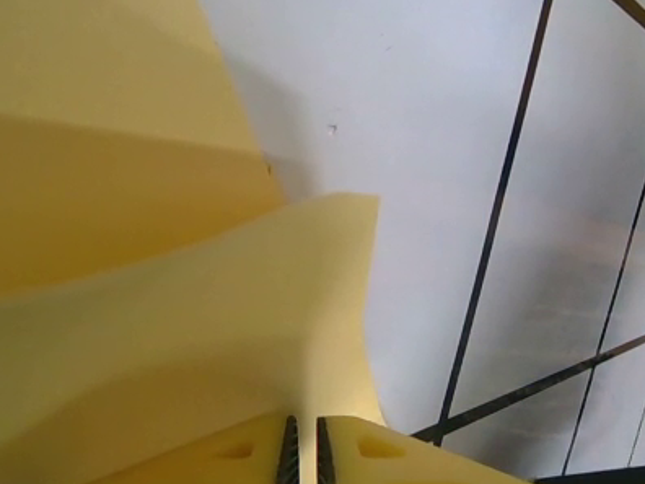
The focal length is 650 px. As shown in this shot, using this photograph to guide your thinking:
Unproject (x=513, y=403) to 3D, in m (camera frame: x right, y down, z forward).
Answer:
(0.049, 0.041, 0.169)

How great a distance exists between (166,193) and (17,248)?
17 millimetres

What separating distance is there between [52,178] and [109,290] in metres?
0.014

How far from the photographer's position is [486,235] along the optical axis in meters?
0.130

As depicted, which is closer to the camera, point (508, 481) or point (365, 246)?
point (508, 481)

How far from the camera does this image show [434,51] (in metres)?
0.099

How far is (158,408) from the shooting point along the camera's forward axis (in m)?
0.076

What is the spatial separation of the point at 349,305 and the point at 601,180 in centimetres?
10.4

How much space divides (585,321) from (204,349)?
14.9cm

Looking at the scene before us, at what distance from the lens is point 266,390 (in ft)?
0.293

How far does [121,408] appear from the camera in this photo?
0.072 metres

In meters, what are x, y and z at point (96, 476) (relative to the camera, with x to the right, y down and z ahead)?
(-0.025, 0.026, 0.072)

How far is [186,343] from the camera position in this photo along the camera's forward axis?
0.077 metres

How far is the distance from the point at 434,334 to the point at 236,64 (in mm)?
72

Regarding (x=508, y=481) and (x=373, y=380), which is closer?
(x=508, y=481)

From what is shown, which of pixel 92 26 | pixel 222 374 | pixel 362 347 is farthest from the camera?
pixel 362 347

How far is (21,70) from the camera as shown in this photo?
54 millimetres

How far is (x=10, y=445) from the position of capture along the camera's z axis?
2.47 inches

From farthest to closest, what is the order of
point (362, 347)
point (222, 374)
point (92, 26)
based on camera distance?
point (362, 347) > point (222, 374) > point (92, 26)

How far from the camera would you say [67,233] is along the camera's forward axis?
0.061m

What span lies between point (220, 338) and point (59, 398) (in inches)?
0.83

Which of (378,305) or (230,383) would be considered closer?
(230,383)

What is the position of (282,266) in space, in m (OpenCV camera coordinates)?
(-0.005, 0.003, 0.086)
